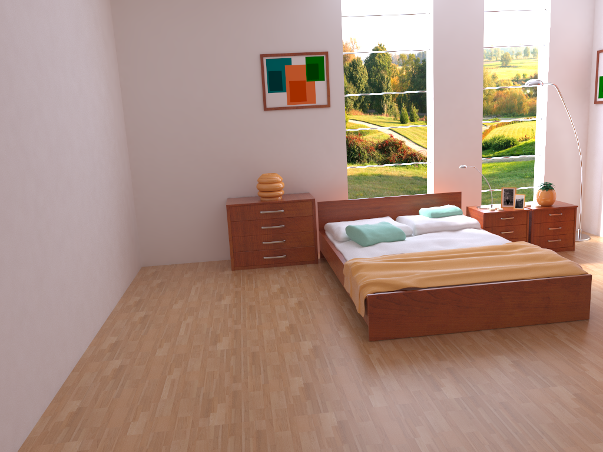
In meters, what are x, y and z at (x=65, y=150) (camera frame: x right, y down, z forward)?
(-1.43, -0.46, 3.18)

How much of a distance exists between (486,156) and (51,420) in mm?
6371

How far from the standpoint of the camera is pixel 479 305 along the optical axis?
3202mm

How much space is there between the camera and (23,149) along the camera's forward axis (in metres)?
2.57

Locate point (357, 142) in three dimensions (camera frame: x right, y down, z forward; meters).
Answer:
(0.78, -1.16, 7.26)

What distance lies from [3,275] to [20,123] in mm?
781

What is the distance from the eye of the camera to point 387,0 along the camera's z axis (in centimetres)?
693

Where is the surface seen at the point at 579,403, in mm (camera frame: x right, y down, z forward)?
(1272, 814, 2393)

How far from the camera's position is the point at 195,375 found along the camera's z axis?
2.86 metres

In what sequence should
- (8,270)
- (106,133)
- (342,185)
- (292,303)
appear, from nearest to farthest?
(8,270) → (292,303) → (106,133) → (342,185)

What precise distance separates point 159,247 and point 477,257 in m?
3.03

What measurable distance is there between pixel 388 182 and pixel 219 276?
3537mm

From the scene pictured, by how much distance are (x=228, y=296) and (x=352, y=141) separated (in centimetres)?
379

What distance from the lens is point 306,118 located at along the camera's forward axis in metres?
5.05

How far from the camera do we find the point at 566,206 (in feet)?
15.7

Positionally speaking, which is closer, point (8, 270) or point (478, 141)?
point (8, 270)

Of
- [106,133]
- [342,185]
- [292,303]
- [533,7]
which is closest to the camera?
[292,303]

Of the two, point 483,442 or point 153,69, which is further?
point 153,69

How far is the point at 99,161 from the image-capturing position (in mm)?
3920

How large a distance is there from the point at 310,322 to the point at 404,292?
73 cm

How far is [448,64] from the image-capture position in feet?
16.8

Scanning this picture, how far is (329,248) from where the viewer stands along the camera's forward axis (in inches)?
175
